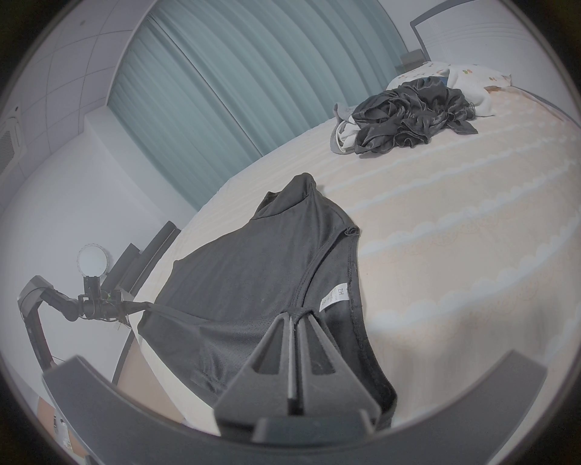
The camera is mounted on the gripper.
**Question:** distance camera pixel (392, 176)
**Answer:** 0.209 meters

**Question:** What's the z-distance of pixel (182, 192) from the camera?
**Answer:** 2.138 meters

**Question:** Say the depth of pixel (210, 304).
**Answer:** 0.230 meters

